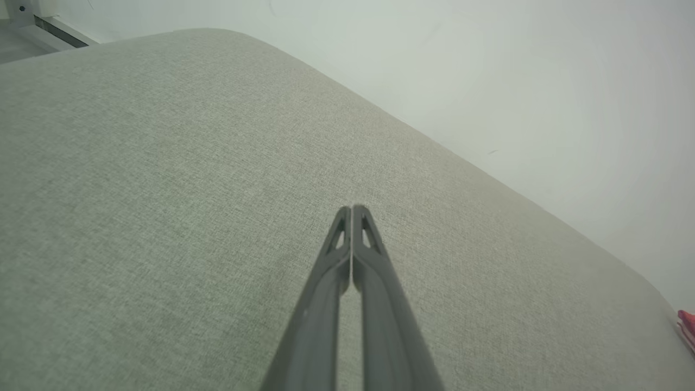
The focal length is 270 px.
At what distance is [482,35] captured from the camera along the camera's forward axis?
48.5 cm

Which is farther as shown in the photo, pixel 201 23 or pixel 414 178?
pixel 201 23

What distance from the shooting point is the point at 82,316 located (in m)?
0.117

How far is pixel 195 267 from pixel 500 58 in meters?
0.612

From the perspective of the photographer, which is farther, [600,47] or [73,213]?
[600,47]

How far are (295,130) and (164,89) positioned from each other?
119 mm

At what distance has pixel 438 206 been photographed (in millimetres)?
277

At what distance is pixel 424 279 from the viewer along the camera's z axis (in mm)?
206

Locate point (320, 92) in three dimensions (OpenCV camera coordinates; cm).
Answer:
(-3.5, -15.4, 35.5)

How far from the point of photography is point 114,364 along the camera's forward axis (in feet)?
0.368

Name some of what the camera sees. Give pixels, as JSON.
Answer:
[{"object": "jersey", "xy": [687, 325]}]

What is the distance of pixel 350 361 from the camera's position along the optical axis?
0.500 feet

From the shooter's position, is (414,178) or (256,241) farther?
(414,178)

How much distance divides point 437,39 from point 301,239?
0.515 metres

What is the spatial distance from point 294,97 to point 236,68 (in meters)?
0.076

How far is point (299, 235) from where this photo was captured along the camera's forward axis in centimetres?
18.6

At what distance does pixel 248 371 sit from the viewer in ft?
0.431

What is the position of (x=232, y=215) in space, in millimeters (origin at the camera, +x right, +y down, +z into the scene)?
(-77, 6, 176)
